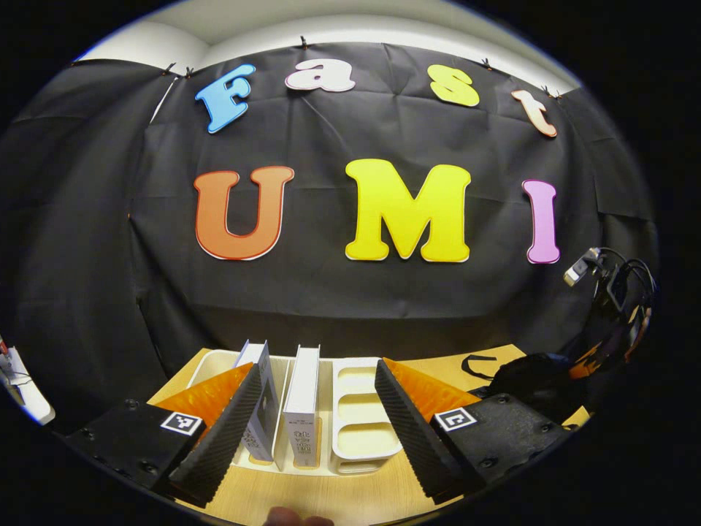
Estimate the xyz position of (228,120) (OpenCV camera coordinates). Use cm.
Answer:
(-39.7, -56.5, 56.5)

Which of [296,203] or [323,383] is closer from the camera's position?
[323,383]

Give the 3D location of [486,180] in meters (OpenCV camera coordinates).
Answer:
(0.445, -0.297, 0.604)

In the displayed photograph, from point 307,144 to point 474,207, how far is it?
0.538 m

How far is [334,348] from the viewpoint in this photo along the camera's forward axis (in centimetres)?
66.1

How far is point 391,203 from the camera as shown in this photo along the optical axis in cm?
60.7

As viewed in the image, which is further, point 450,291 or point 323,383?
point 450,291

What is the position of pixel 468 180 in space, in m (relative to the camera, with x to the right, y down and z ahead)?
(0.370, -0.285, 0.603)

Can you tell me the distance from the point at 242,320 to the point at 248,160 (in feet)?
1.849

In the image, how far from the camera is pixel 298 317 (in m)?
0.643

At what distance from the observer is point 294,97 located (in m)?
0.572

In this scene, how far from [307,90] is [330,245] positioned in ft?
2.036

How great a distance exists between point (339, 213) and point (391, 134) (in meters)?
0.330

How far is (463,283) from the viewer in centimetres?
61.7

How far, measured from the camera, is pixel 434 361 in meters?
0.610

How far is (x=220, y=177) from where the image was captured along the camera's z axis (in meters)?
0.573

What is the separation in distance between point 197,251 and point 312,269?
1.210 feet

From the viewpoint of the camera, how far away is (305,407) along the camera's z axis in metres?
0.208

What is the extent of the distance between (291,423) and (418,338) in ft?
1.713

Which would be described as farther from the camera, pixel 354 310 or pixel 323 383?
pixel 354 310

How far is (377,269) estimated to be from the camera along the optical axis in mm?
630
